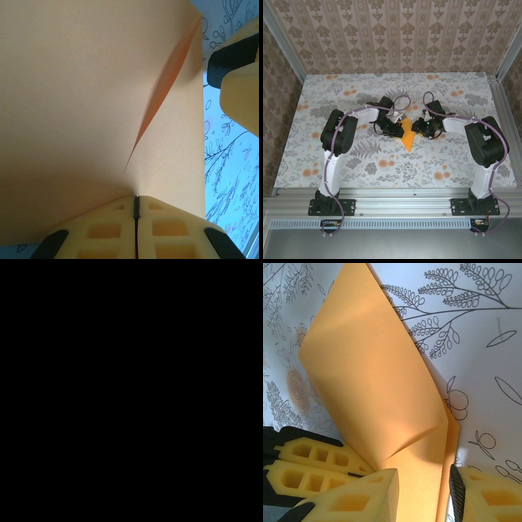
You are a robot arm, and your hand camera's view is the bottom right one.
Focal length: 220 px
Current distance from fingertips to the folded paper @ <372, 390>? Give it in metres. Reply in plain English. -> About 0.06 meters straight-line.
